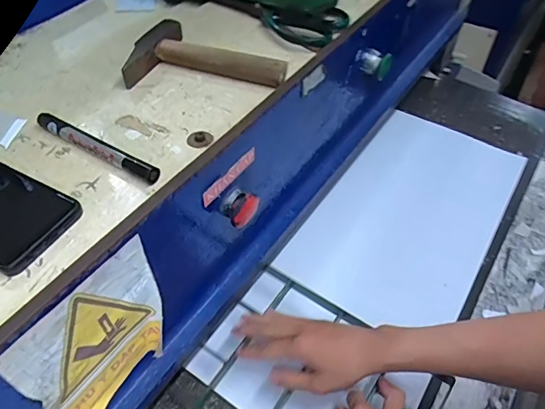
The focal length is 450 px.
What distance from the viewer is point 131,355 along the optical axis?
43.2 cm

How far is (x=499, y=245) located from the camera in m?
0.762

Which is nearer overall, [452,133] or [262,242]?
[262,242]

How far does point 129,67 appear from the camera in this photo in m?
0.464

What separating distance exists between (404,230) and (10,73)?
924 mm

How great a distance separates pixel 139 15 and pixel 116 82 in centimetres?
16.5

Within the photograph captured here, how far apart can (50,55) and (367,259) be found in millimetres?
927

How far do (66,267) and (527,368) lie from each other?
415mm

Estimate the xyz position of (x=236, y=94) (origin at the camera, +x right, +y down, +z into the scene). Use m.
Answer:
(-0.037, -0.116, 0.470)

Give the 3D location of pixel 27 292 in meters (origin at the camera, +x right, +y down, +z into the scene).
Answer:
(-0.174, 0.062, 0.317)

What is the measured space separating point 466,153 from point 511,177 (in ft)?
0.324

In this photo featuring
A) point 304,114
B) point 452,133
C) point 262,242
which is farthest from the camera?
point 452,133

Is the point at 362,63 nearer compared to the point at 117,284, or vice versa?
the point at 117,284

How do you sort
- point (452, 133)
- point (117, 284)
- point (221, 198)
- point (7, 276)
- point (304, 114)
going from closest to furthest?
point (7, 276), point (117, 284), point (221, 198), point (304, 114), point (452, 133)

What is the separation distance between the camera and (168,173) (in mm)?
394

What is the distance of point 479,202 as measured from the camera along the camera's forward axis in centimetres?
100.1

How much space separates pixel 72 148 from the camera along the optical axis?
1.357ft

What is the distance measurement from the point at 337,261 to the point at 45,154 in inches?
37.08

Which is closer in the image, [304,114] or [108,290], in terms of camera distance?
[108,290]

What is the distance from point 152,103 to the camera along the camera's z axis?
463 mm

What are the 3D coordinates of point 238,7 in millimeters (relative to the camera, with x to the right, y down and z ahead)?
(-44, -259, 586)

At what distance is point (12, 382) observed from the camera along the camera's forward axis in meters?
0.309

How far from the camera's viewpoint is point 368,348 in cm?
48.7
